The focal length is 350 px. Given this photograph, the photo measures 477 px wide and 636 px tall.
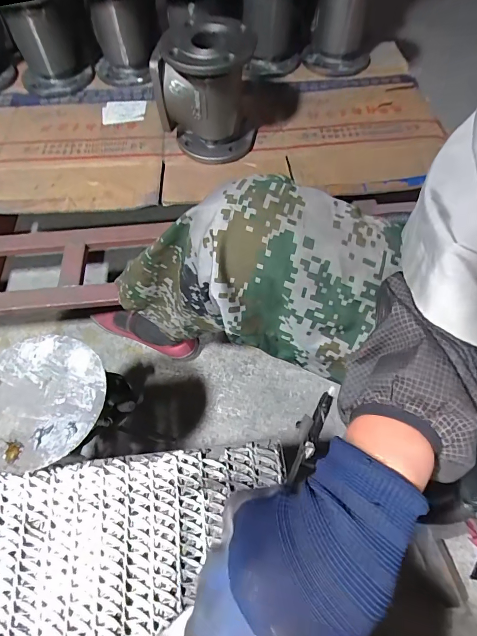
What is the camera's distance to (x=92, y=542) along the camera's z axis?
403mm

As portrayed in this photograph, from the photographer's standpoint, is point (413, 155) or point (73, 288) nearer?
point (73, 288)

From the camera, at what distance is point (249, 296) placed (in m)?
0.33

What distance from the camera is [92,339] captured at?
2.402ft

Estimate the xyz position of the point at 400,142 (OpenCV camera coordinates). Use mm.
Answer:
(372, -401, 811)

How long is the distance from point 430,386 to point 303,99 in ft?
2.85

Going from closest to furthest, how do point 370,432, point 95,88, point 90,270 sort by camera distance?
point 370,432 < point 90,270 < point 95,88

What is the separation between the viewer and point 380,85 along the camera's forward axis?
0.88m

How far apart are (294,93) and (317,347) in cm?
77.4

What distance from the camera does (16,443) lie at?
0.41 meters

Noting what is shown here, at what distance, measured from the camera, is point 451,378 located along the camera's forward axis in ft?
0.71

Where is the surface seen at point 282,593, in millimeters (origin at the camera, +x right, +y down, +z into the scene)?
(21, 131, 169)

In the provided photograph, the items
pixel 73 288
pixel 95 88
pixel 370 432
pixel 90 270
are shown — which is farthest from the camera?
pixel 95 88

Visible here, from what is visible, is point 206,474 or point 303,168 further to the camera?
point 303,168

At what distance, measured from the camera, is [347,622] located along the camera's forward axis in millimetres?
167

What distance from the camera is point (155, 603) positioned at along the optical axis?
14.84 inches

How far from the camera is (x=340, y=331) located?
1.094 feet

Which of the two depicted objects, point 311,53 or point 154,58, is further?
point 311,53

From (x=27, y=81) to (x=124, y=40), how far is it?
0.26 m

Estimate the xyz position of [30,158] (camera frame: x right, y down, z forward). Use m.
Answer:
(-0.446, -0.343, 0.761)

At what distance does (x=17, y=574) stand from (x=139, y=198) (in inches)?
24.72

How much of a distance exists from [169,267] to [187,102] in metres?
0.44

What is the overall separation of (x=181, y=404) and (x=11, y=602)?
35.4cm
